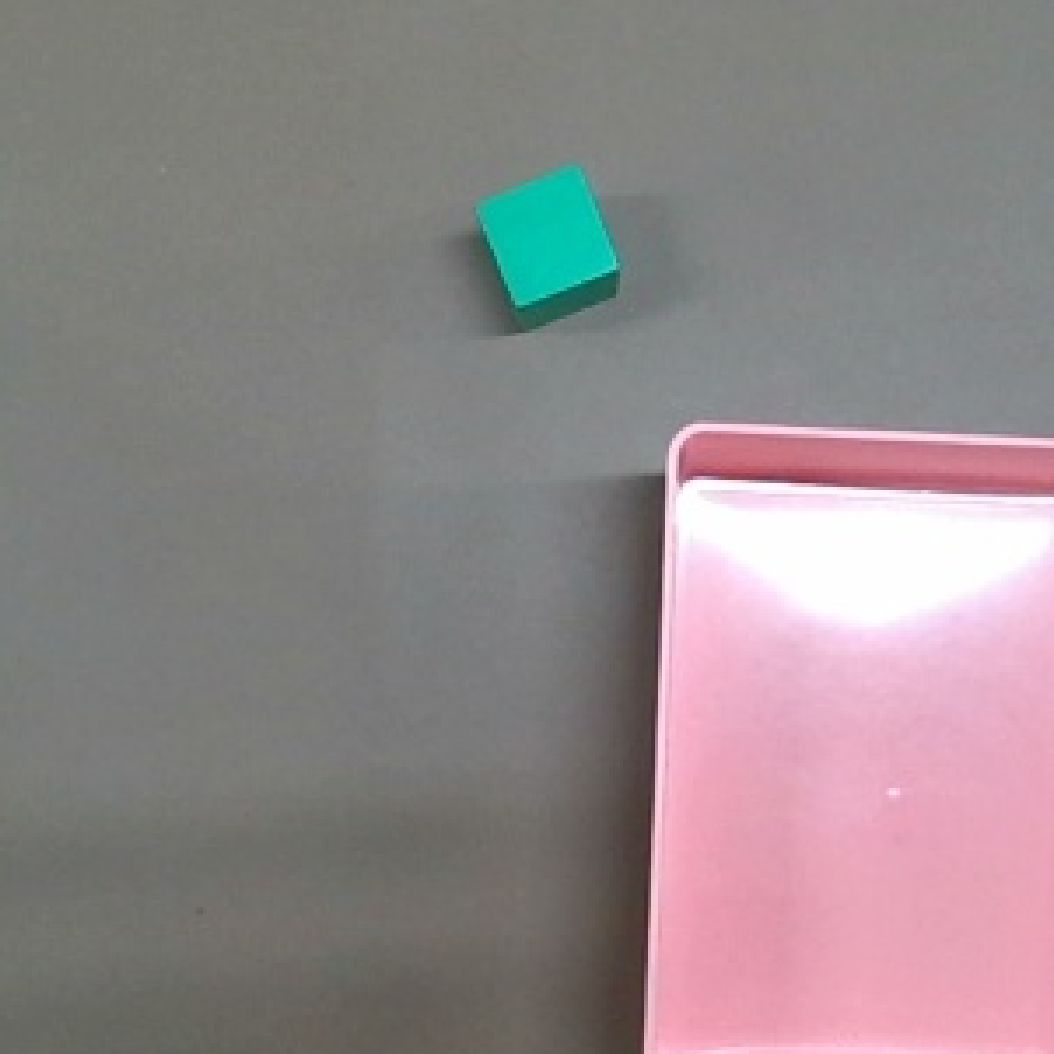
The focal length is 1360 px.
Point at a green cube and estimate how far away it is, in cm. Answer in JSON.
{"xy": [544, 222], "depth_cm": 58.9}
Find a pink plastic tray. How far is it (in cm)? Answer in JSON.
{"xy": [954, 656], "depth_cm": 65.3}
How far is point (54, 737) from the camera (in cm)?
65.2
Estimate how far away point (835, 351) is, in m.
0.64
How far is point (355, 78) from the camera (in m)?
0.63
